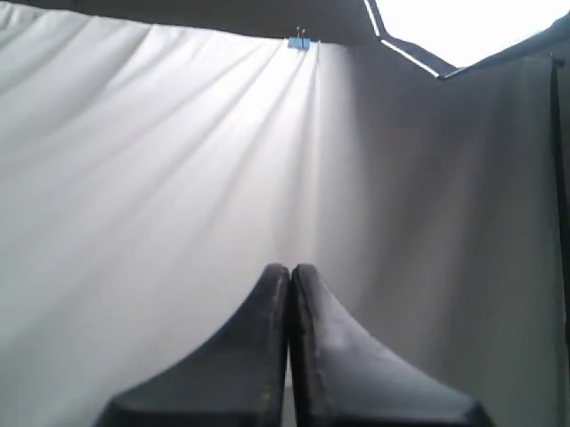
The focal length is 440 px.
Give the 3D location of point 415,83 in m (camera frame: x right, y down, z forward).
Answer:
(0.273, -0.234, 0.917)

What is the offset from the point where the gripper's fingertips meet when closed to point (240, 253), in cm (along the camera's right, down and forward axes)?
(-8.8, 8.4, 76.2)

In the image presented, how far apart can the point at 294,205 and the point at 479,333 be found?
0.419 metres

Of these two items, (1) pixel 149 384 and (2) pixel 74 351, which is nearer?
(1) pixel 149 384

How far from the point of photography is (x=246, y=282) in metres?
0.872

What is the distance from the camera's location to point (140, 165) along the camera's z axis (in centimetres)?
92.2

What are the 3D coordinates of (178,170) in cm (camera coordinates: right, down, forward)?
(-22.0, -5.3, 91.8)

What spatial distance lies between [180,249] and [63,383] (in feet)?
1.080

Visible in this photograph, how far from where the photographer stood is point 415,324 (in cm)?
82.4

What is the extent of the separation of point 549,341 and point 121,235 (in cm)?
84.9

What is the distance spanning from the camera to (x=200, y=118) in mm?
927

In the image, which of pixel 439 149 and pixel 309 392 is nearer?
pixel 309 392

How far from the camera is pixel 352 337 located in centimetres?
7.9

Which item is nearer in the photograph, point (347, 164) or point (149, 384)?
point (149, 384)

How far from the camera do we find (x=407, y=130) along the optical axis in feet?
2.943

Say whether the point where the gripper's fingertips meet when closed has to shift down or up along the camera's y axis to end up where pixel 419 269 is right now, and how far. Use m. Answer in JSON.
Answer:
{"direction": "down", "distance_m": 0.108}

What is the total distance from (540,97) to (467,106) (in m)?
0.157

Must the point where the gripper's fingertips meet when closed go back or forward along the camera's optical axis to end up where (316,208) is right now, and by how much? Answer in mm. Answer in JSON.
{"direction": "forward", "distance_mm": 751}

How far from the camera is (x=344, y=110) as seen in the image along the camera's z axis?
911mm

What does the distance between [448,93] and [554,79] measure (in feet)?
0.729

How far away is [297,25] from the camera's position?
991 mm

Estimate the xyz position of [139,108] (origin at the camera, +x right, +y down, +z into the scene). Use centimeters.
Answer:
(-30.4, -18.5, 92.7)

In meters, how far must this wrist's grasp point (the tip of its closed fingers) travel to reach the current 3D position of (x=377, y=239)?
0.760

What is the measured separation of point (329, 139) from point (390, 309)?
13.97 inches

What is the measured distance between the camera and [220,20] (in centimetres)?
99.1
